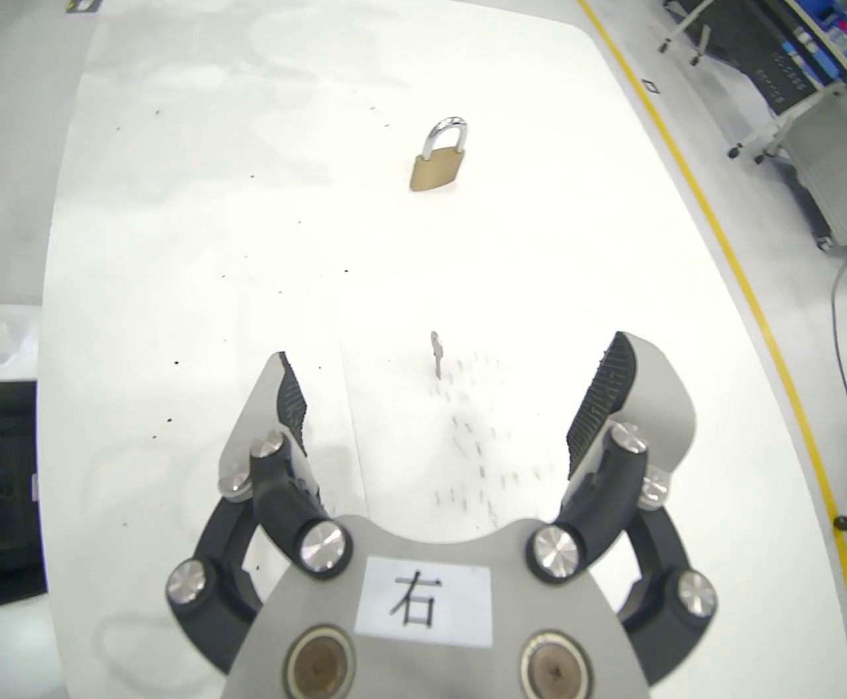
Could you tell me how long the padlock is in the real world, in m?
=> 0.06 m
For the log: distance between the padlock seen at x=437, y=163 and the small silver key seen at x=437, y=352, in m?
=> 0.15 m
